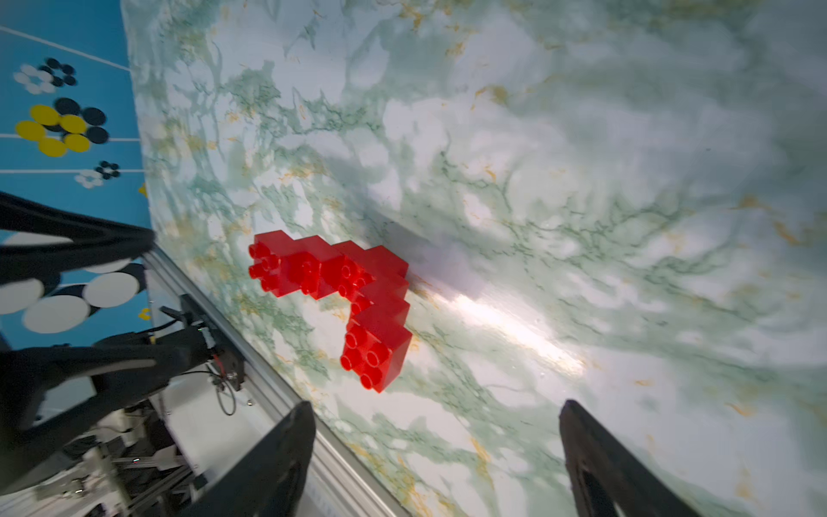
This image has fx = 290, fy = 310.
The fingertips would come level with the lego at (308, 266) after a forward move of 11.0 cm.
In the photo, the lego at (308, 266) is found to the left of the gripper.
